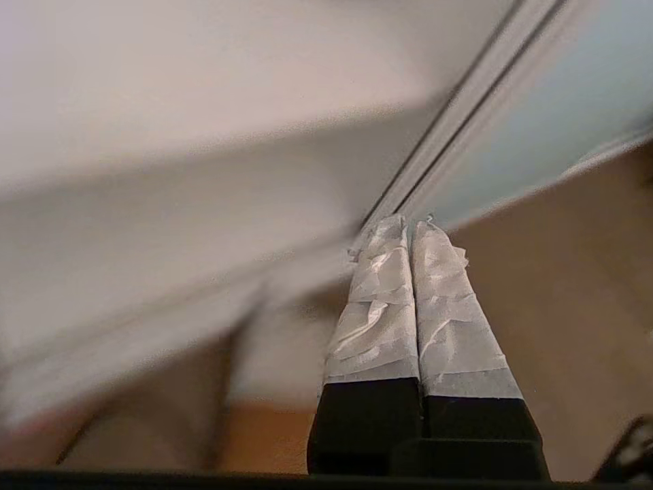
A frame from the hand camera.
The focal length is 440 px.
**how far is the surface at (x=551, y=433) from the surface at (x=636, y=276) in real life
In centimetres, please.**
Approx. 73.6 centimetres

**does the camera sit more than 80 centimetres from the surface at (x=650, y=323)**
Yes

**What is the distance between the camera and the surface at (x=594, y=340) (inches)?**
Approx. 50.2 inches

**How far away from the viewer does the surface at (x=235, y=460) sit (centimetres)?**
Approx. 86.3 centimetres

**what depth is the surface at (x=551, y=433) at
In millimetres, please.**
Approx. 1074 millimetres

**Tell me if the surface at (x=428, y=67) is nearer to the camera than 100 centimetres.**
Yes

